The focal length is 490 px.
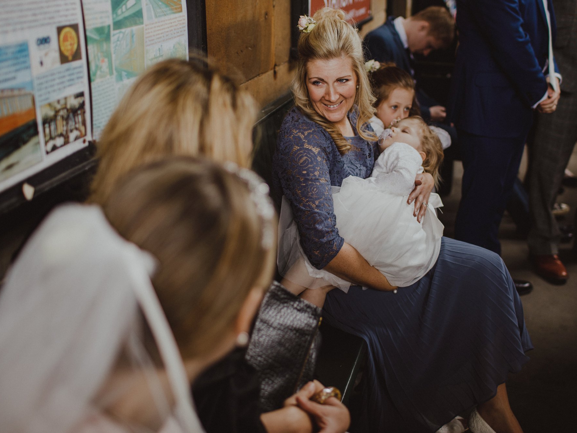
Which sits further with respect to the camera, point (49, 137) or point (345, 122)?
point (345, 122)

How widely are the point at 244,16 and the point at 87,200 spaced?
4.93 feet

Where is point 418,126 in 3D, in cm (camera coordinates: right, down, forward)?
(65, -45, 248)

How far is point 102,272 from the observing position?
695 mm

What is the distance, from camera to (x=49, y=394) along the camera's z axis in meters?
0.68

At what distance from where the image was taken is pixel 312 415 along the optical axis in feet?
4.52

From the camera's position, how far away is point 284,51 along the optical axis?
3.00 meters

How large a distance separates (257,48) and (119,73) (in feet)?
4.01

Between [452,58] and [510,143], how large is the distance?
3002 millimetres

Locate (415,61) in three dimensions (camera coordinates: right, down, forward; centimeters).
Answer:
(143, -174, 556)

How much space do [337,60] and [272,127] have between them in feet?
1.82

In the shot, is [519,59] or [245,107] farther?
[519,59]

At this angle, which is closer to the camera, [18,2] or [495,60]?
[18,2]

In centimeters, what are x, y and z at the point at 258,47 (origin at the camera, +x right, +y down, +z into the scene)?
(-16, -89, 260)

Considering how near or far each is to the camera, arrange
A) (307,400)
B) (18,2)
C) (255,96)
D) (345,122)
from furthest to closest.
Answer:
(255,96) > (345,122) > (307,400) > (18,2)

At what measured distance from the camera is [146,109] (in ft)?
3.62

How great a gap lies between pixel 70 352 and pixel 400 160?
1671 millimetres

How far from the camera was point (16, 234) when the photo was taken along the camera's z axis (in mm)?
1242

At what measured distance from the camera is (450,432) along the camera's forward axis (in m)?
2.08

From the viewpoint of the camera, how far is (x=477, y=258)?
209cm

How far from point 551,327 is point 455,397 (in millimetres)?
1307

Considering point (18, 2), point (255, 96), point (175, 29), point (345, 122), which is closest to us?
point (18, 2)

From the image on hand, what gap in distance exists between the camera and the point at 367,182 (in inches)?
80.6
